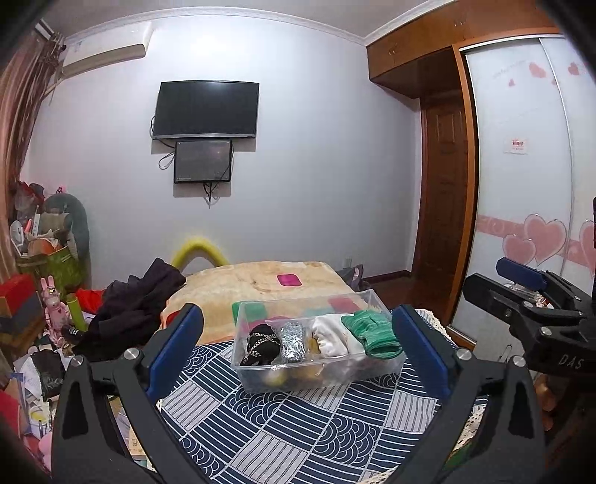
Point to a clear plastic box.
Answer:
(261, 380)

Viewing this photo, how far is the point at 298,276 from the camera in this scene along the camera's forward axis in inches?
37.49

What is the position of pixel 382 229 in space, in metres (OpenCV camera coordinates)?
(0.817, -0.113, 2.142)

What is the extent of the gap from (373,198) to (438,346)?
2094mm

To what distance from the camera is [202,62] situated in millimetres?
1201

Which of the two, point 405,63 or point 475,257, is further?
point 405,63

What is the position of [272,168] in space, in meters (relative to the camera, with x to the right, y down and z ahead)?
(-0.193, -0.531, 1.612)

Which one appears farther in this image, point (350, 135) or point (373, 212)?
point (373, 212)

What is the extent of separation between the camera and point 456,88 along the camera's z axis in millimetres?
1422

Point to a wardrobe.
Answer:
(522, 168)

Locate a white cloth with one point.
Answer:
(335, 337)

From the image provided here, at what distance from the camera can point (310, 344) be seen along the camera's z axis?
1.023 feet

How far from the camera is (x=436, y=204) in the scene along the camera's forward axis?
6.421 ft

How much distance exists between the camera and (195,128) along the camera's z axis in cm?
127.8

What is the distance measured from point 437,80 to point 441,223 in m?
1.38

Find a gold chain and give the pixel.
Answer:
(263, 340)

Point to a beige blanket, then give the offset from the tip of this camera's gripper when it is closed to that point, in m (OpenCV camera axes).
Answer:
[261,279], offset (-0.148, 0.119, 0.754)

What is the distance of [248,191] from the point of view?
1589 millimetres

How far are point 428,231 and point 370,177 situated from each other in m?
0.84

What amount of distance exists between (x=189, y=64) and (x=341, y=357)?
1.91m

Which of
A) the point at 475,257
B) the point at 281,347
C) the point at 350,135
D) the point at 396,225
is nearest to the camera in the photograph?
the point at 281,347

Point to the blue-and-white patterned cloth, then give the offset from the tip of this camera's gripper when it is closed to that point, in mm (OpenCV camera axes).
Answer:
[298,428], offset (0, 213, 96)

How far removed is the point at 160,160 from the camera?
1296 mm
